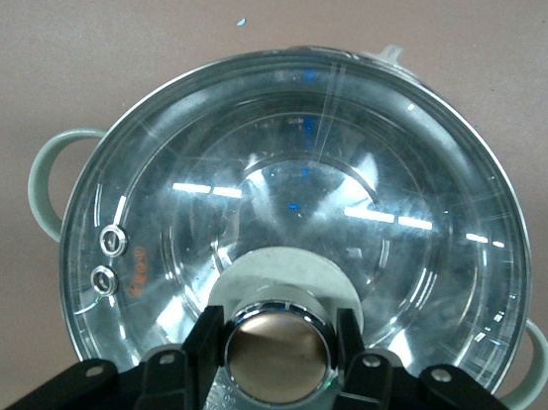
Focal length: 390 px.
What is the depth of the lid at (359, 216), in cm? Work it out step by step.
Physical span ≈ 23.1 cm
Opposite edges: (69, 201), (524, 225)
Span in pixels = √((524 - 69)² + (225 - 201)²) = 456 px
Depth = focal length × physical span / span in pixels = 390 × 23.1 / 456 = 19.8 cm
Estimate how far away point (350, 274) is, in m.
0.22
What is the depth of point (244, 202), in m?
0.22
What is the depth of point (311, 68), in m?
0.19
